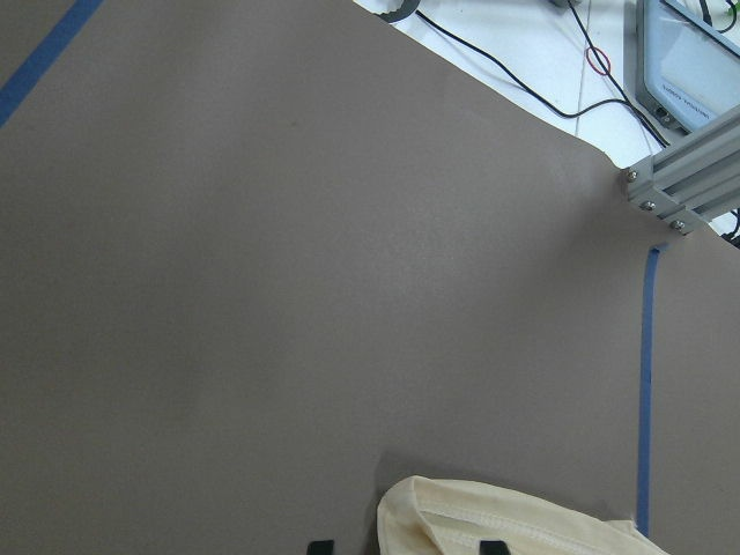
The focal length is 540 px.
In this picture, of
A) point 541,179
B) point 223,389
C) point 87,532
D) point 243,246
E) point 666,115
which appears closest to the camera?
point 87,532

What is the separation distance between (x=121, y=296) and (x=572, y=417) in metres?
0.257

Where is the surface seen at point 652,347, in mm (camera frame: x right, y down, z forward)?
(197, 47, 375)

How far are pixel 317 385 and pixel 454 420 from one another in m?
0.079

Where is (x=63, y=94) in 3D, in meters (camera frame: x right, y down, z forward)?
(-0.146, -0.088, 0.254)

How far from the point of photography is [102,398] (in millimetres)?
219

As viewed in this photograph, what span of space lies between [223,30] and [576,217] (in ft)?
0.862

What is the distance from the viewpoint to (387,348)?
0.284m

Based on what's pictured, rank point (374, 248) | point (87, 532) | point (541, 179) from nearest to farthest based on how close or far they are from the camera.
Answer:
point (87, 532), point (374, 248), point (541, 179)

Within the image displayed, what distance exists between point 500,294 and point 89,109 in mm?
243

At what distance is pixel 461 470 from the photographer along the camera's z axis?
0.279m

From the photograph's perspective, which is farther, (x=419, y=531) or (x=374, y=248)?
(x=374, y=248)

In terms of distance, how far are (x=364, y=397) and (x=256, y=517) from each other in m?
0.074

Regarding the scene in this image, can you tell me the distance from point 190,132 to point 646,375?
1.064 ft

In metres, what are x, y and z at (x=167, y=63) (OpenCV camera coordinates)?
(-0.107, -0.115, 0.283)

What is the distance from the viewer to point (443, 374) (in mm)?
293

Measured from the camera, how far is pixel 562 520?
293mm

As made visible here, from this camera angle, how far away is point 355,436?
260 mm

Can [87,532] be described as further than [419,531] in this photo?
No

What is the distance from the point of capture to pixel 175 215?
0.258m

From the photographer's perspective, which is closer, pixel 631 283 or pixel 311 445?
pixel 311 445

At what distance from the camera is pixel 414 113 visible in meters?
0.350

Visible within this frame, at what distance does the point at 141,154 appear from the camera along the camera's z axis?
26.1 cm
